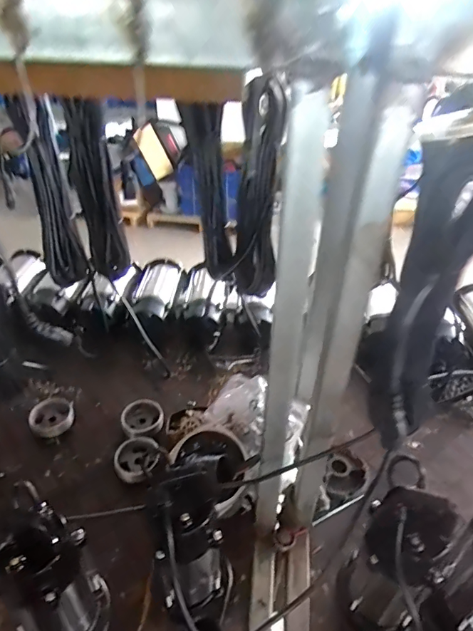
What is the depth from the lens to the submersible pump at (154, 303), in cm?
120.9
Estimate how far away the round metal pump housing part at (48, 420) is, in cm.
96.8
